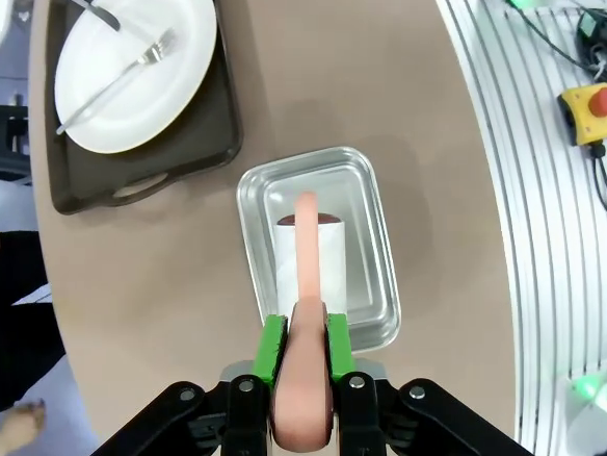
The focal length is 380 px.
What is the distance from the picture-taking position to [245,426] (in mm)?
87

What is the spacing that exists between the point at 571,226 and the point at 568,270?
0.066m

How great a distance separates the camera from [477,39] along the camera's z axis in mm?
485

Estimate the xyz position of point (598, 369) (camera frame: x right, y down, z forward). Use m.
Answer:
(0.488, 0.229, 0.455)

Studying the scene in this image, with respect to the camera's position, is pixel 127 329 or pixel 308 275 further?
pixel 127 329

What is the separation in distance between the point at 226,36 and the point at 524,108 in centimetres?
42.7

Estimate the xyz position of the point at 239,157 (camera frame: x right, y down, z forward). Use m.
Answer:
(-0.069, -0.076, 0.402)

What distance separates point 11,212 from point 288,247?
189.2 centimetres

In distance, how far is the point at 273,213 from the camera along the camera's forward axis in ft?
1.168

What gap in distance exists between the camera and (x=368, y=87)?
0.372 metres

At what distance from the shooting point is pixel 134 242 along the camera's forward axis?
1.421ft

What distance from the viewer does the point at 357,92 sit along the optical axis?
0.374m

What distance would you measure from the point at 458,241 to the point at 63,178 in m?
0.494

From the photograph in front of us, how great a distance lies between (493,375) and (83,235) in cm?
53.5

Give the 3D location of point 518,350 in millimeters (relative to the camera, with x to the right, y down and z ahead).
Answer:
(328, 184, 491)

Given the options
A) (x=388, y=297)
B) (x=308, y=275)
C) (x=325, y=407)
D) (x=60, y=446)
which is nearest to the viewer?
(x=325, y=407)

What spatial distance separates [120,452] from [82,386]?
51.9 centimetres

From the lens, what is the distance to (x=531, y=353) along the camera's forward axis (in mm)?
485

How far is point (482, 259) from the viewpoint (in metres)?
0.355

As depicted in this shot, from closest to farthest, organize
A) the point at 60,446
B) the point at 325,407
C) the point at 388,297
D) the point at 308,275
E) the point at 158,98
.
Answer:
the point at 325,407 < the point at 308,275 < the point at 388,297 < the point at 158,98 < the point at 60,446

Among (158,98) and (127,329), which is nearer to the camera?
(158,98)

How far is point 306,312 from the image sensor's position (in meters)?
0.152

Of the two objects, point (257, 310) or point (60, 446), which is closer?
point (257, 310)
